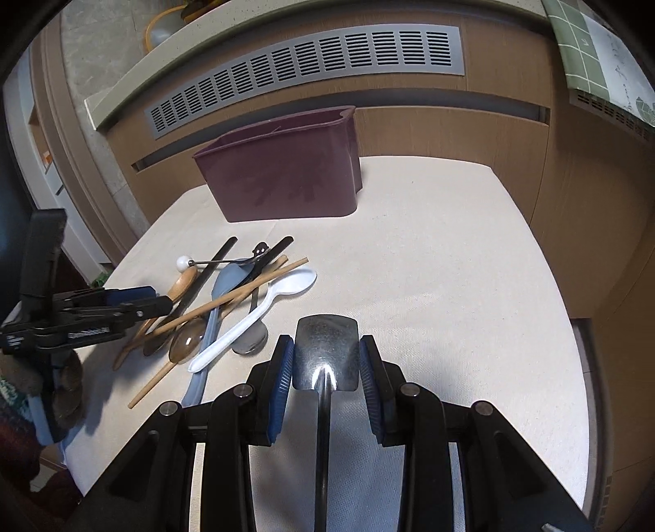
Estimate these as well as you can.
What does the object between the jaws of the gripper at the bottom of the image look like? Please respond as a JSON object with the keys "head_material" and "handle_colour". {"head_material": "metal", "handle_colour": "black"}
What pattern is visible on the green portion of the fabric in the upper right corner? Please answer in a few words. A grid of pale lines
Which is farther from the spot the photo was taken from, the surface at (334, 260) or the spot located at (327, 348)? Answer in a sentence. Measured from the camera, the farther of the surface at (334, 260) and the spot located at (327, 348) is the surface at (334, 260).
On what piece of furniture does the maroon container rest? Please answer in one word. Table
